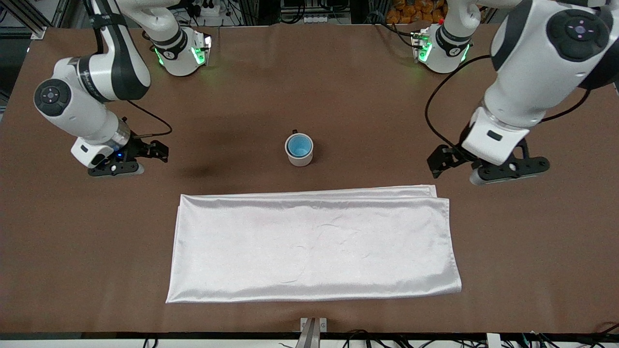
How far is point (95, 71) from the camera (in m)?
0.63
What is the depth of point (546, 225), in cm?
105.0
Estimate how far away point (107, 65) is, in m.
0.63
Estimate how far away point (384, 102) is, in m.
1.22
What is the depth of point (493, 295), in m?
0.98
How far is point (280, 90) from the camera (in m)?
1.24
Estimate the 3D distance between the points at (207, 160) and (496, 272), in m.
1.03
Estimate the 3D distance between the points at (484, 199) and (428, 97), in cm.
42.8
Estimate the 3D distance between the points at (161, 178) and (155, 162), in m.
0.07
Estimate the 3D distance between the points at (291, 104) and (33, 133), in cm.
97.6
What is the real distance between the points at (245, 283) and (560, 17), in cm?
95.9
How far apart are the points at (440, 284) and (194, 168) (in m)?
0.90
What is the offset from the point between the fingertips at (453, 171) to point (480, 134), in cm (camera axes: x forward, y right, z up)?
-20.2, -5.2, 5.4
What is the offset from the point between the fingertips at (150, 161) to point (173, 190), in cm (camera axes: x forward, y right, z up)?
20.3, -2.1, -9.4
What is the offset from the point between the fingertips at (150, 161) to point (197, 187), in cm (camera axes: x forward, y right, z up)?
20.5, 6.1, -8.4
